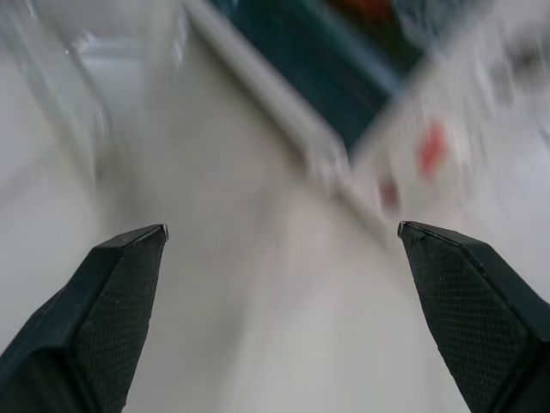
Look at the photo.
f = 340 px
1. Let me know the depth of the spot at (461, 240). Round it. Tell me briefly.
Seen from the camera, the spot at (461, 240) lies at a depth of 8 cm.
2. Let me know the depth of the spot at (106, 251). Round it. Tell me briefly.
Seen from the camera, the spot at (106, 251) lies at a depth of 7 cm.
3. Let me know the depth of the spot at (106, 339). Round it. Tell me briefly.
Seen from the camera, the spot at (106, 339) lies at a depth of 6 cm.
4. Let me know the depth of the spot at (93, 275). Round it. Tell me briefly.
Seen from the camera, the spot at (93, 275) lies at a depth of 7 cm.
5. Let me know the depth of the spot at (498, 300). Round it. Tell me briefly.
Seen from the camera, the spot at (498, 300) lies at a depth of 6 cm.
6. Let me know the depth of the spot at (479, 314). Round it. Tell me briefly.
Seen from the camera, the spot at (479, 314) lies at a depth of 7 cm.
